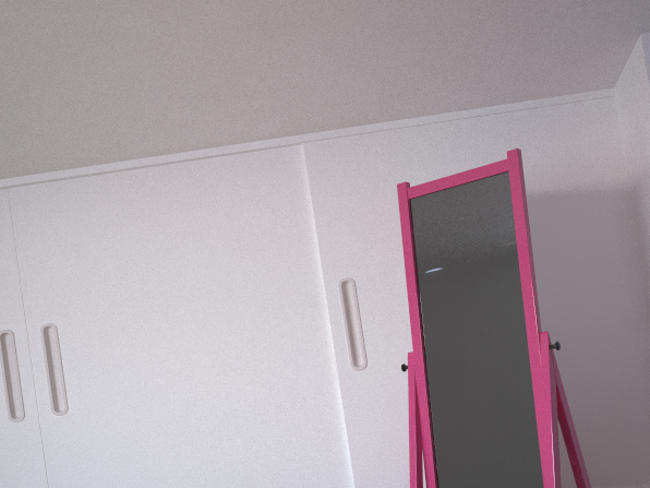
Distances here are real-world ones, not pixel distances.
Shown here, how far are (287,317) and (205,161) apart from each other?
67 cm

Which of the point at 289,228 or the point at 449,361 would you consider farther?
the point at 289,228

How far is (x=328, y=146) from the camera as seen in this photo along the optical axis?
3685mm

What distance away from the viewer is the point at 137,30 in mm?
2912

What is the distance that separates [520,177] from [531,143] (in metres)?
0.61

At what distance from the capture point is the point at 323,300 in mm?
3631

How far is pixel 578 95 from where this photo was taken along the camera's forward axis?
12.1 ft

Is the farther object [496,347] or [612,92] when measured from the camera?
[612,92]

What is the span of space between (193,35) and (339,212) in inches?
37.7

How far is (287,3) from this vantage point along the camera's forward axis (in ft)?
9.51

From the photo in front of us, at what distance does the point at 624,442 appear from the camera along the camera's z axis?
139 inches

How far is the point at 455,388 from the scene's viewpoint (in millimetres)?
3208

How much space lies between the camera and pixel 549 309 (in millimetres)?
3604

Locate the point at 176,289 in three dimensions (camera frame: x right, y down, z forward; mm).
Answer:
(-561, 173, 3639)

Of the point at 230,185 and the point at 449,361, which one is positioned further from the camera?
the point at 230,185

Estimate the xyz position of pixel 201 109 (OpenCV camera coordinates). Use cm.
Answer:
(-43, -46, 340)

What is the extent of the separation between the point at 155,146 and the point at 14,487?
1.37 m

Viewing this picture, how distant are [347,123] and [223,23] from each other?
835 mm

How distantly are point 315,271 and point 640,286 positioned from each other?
1.22 m

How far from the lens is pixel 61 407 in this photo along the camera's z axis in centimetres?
360

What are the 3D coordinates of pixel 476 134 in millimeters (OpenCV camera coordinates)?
(570, -409, 3690)
